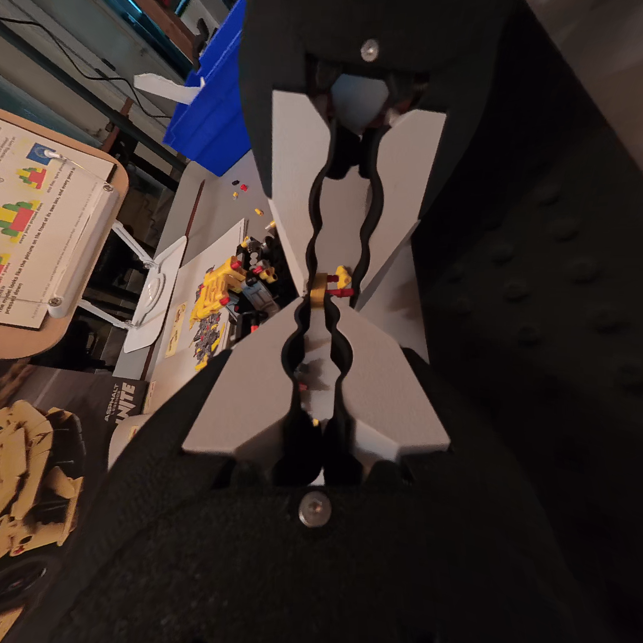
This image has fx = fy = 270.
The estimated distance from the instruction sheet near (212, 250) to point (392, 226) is 36 centimetres.
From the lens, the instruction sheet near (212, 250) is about 42 centimetres away.
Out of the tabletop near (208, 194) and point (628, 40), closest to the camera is point (628, 40).
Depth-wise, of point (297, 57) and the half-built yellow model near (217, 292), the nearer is point (297, 57).
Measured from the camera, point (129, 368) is 49 centimetres away.
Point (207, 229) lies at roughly 47 centimetres from the camera.
